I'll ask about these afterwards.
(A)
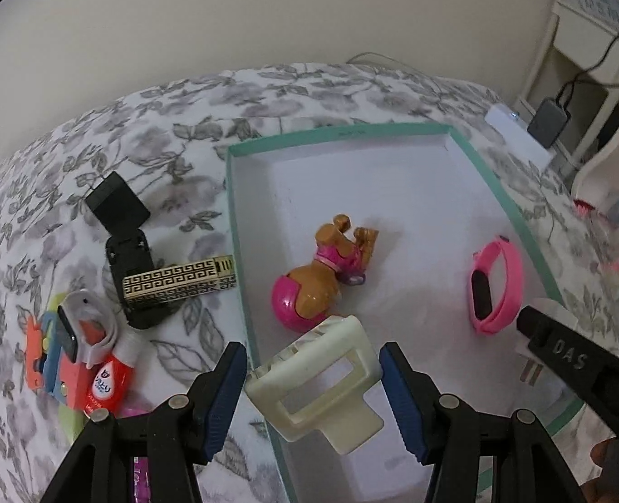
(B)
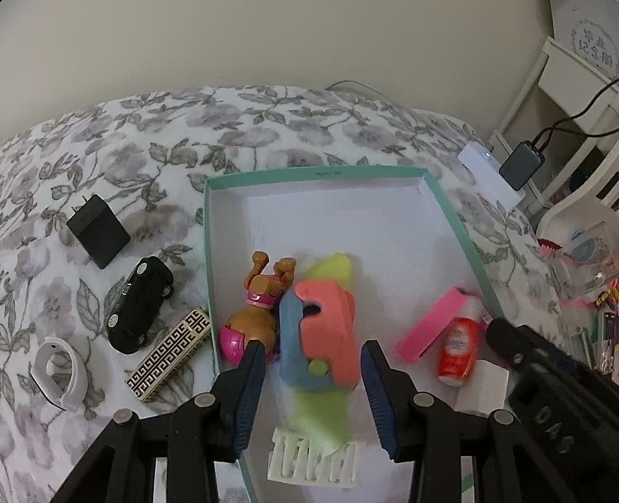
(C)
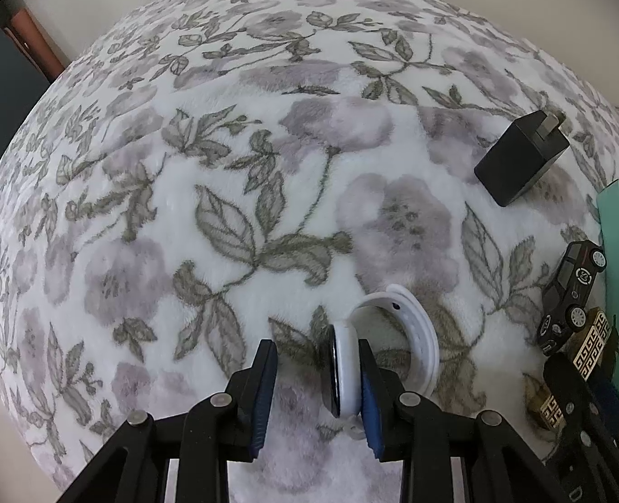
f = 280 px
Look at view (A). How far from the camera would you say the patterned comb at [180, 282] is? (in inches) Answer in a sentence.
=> It's about 6.4 inches away.
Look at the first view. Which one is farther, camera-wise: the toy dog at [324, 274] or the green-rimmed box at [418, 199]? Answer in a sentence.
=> The more distant is the green-rimmed box.
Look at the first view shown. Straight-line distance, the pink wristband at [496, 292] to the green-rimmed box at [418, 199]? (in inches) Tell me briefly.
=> Approximately 4.1 inches.
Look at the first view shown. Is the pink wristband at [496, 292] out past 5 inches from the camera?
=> Yes
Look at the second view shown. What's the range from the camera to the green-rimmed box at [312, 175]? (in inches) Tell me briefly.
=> 10.2 inches, roughly.
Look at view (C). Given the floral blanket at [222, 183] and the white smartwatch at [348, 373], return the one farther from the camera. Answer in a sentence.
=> The floral blanket is further away.
